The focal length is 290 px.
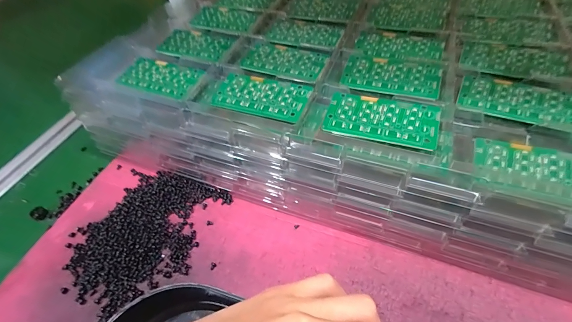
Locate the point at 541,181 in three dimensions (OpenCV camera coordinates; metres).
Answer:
(0.195, 0.016, 0.224)

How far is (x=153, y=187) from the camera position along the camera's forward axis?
33.4cm

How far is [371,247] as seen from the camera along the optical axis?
0.283m

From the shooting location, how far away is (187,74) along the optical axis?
1.024 ft

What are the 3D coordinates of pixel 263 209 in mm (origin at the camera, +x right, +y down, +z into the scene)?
(-24, 52, 312)

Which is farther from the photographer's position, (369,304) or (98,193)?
(98,193)

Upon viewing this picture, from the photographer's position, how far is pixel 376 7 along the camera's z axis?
0.405 meters

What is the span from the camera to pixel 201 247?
0.962 feet

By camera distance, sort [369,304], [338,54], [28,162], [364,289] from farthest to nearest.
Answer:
[28,162], [338,54], [364,289], [369,304]

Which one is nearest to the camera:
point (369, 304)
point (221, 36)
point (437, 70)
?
point (369, 304)

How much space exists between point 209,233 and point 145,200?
8.3 centimetres

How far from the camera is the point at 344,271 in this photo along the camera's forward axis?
0.879 feet

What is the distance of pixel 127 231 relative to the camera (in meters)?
0.296

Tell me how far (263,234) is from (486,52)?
0.308 m

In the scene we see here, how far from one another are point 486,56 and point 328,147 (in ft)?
0.692

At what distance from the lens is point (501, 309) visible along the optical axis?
242mm

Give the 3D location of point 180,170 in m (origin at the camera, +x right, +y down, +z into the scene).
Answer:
(-0.128, 0.012, 0.357)

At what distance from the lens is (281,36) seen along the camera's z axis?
369 millimetres

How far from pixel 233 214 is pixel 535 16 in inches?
16.78

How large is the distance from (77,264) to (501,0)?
59.5 centimetres

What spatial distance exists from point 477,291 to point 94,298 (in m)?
0.338

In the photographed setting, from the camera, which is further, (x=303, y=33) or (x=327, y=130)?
(x=303, y=33)

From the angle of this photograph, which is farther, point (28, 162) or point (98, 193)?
point (28, 162)
